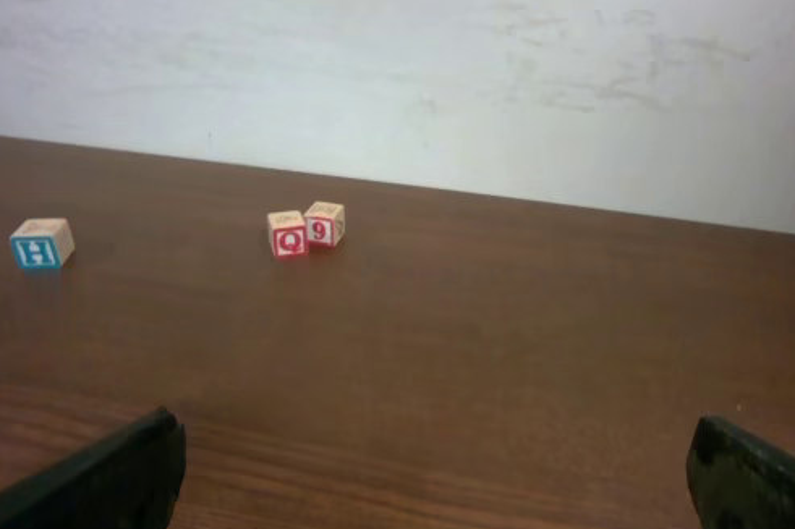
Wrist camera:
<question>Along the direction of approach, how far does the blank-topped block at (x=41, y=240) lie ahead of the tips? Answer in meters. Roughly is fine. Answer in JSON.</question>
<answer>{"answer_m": 0.30}</answer>
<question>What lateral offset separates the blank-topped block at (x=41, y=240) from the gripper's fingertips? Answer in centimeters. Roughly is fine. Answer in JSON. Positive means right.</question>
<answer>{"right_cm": -31}</answer>
